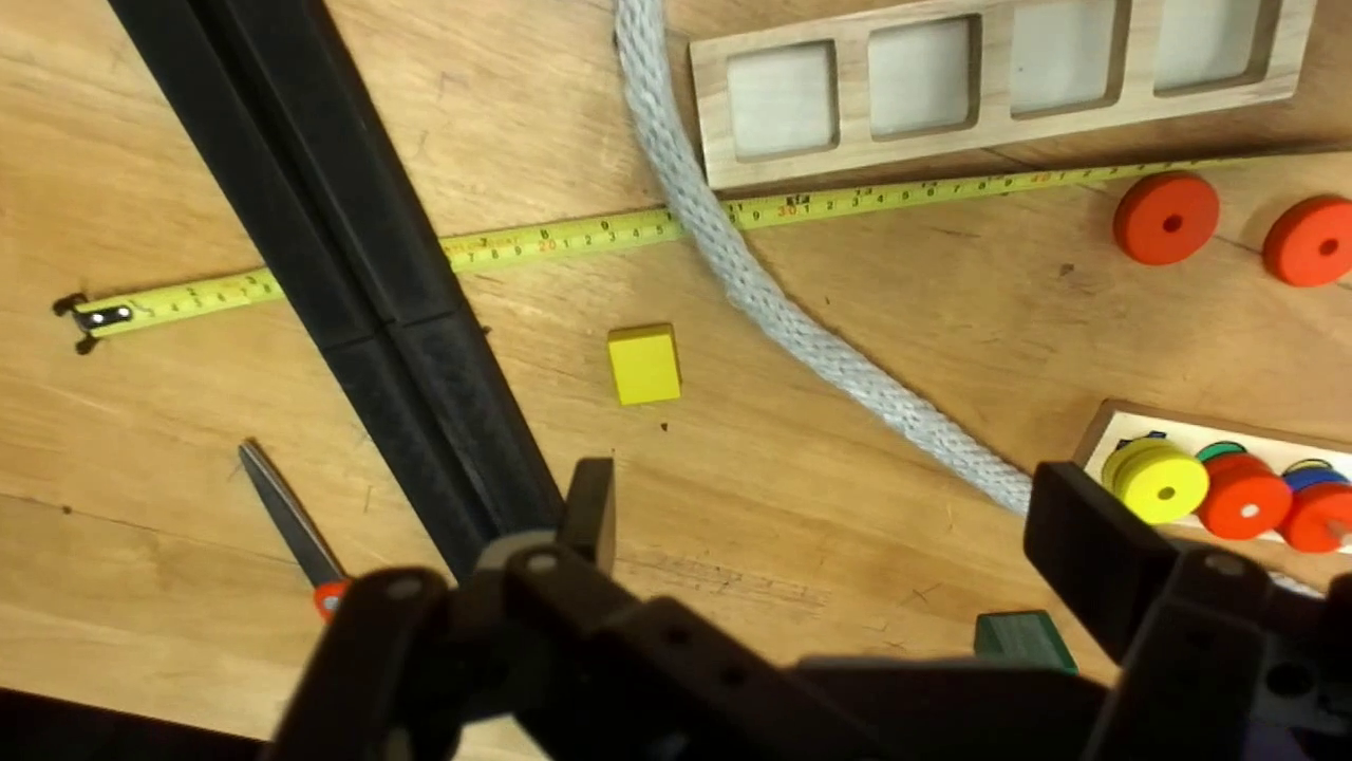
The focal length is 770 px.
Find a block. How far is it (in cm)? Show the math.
Location: (644, 366)
Opposite edges: (638, 326), (649, 403)
Size in pixels = √((649 - 638)² + (403 - 326)²) = 78 px
Real size ≈ 3.6 cm
Depth = focal length · real size / size in pixels = 770 · 3.6 / 78 = 35.5 cm
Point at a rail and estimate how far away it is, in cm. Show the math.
Location: (370, 279)
Opposite edges: (284, 291), (423, 208)
Size in pixels = √((423 - 284)² + (291 - 208)²) = 162 px
Real size ≈ 6.6 cm
Depth = focal length · real size / size in pixels = 770 · 6.6 / 162 = 31.4 cm
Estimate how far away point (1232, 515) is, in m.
0.349
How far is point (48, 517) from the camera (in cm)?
39.1
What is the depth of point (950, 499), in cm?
38.3
